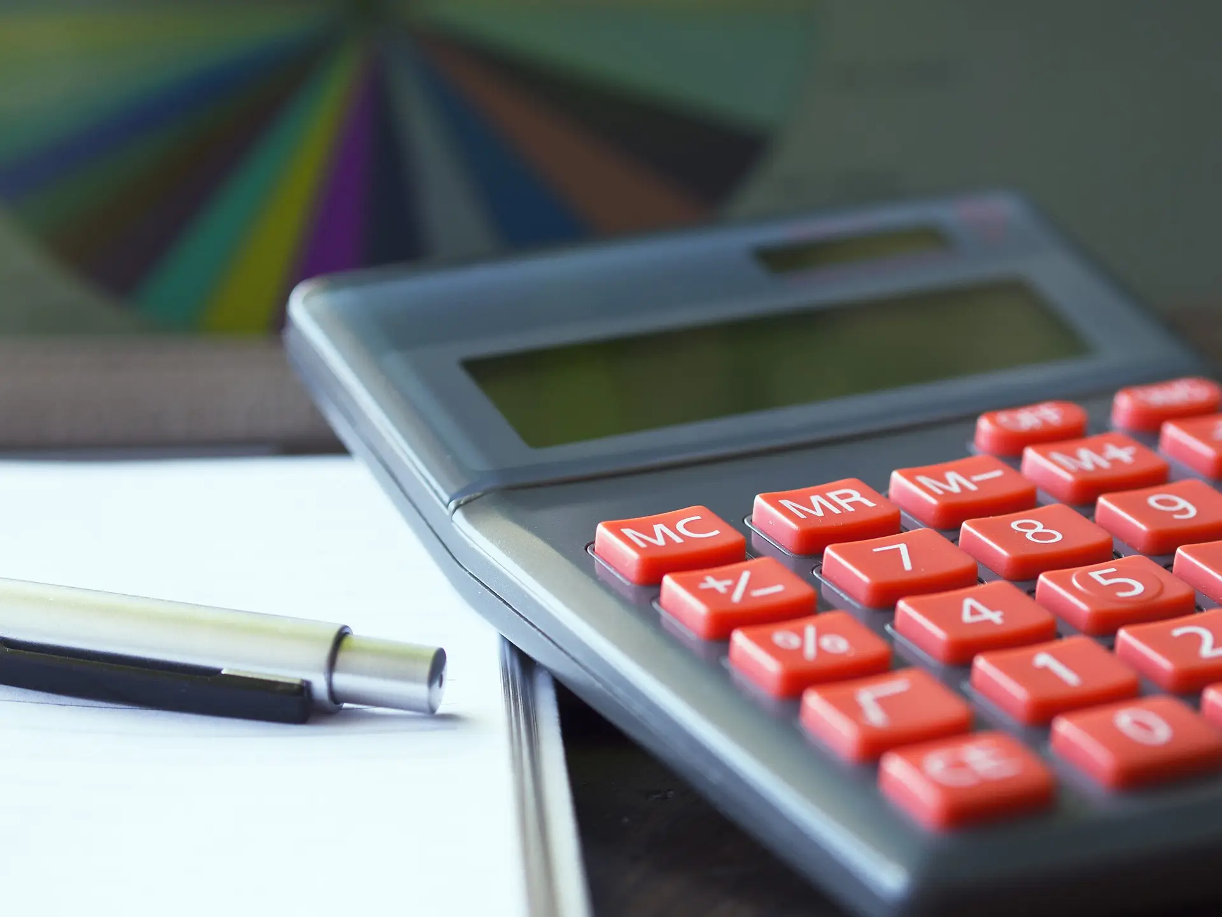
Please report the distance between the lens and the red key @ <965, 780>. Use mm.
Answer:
Around 166 mm.
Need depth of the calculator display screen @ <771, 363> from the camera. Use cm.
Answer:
Its depth is about 24.5 cm.
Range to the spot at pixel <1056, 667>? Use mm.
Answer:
The depth is 181 mm.
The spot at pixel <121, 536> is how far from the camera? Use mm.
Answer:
Approximately 237 mm.
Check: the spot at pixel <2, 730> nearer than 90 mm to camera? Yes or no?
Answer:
no
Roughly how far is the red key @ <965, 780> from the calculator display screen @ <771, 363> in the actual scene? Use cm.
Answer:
Around 8.8 cm.
